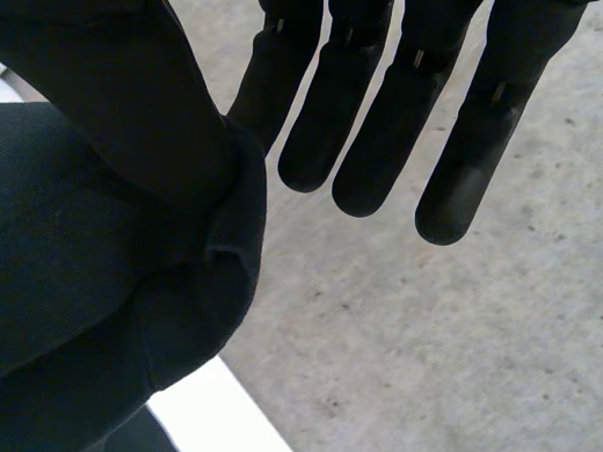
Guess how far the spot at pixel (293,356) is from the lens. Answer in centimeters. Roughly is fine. approximately 58 centimetres
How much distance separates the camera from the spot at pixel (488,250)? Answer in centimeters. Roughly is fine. approximately 54 centimetres
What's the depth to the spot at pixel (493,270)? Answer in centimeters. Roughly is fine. approximately 53 centimetres
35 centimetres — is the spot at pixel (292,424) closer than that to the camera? nope
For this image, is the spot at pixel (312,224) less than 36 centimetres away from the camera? nope
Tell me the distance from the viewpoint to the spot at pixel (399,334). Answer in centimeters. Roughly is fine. approximately 55 centimetres
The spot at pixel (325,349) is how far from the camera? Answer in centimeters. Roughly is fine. approximately 57 centimetres
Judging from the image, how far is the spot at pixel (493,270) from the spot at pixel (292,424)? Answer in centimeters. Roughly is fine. approximately 31 centimetres
